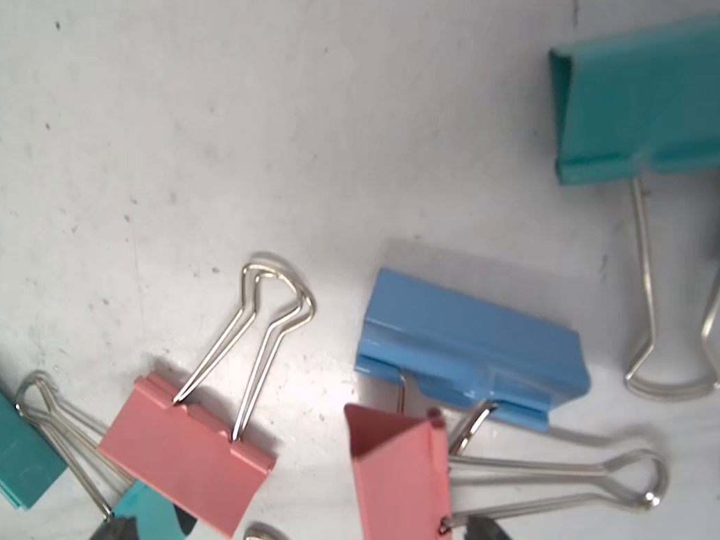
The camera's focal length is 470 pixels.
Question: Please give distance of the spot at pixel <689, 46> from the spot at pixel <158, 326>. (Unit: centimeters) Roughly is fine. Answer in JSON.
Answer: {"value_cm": 14}

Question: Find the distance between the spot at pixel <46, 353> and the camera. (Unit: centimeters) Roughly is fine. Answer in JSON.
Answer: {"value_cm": 15}

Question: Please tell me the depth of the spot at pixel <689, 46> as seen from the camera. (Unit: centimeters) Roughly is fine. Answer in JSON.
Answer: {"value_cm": 9}

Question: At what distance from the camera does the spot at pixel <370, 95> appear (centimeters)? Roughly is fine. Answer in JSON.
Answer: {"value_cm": 11}

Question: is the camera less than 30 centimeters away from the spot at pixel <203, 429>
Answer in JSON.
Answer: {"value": true}

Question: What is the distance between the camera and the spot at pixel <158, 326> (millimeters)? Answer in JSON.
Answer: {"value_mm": 141}

